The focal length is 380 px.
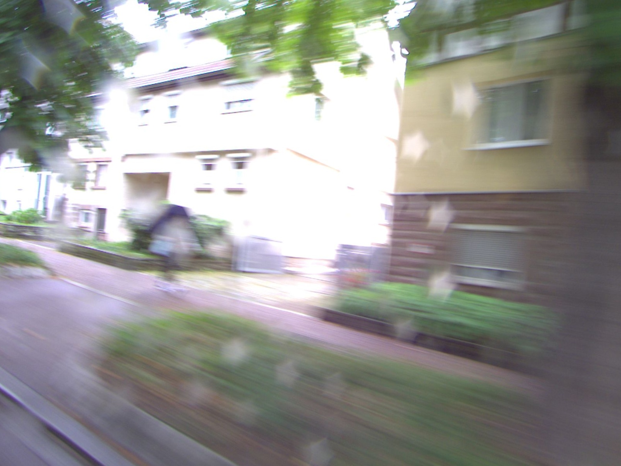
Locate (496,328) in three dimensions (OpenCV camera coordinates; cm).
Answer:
(268, 132, 534)

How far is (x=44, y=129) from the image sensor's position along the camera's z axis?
7427mm

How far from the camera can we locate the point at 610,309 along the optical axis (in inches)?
74.4

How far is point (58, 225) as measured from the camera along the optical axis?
1590 cm

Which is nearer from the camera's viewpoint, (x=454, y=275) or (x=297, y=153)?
(x=454, y=275)

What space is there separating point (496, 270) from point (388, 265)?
7.57ft

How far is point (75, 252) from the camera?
456 inches

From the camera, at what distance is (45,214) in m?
19.5

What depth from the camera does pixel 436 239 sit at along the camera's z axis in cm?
815

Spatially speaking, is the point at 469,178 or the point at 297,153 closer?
the point at 469,178

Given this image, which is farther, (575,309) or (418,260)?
(418,260)

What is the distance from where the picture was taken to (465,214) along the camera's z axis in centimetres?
778

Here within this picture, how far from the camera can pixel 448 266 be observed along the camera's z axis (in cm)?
788

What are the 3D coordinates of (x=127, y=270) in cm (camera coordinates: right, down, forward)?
(-470, 93, 1009)

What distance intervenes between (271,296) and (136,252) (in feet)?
15.7

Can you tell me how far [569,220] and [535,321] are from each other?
1.88 ft

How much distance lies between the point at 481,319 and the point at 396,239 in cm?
333

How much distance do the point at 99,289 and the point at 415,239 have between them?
256 inches

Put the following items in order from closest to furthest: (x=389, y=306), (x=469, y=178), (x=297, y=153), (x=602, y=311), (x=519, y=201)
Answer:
1. (x=602, y=311)
2. (x=389, y=306)
3. (x=519, y=201)
4. (x=469, y=178)
5. (x=297, y=153)

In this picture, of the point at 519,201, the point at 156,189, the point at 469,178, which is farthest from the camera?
the point at 156,189

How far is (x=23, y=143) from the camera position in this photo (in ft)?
23.9

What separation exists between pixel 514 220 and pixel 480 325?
8.72ft

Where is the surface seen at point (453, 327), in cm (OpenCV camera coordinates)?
(215, 137, 561)
